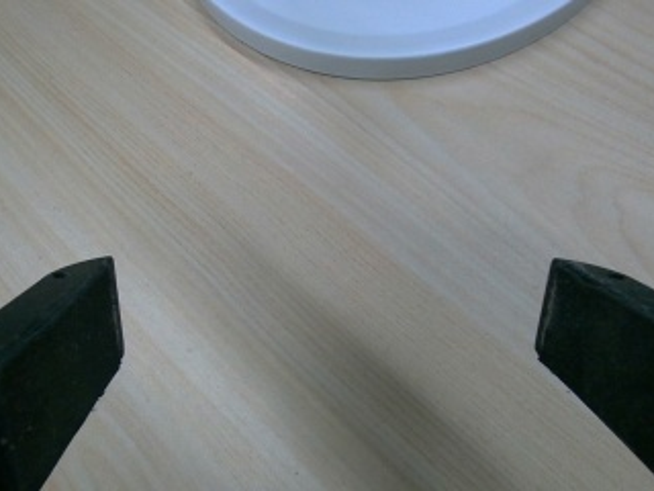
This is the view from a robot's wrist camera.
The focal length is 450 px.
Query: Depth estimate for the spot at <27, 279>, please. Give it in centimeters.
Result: 16.7 centimeters
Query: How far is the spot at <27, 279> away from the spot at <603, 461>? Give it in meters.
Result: 0.211 meters
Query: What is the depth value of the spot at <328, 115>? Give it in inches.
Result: 7.1 inches
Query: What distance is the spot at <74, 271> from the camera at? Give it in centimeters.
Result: 7.9 centimeters
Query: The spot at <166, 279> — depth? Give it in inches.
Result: 6.5 inches
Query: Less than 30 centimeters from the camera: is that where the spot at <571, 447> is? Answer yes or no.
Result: yes
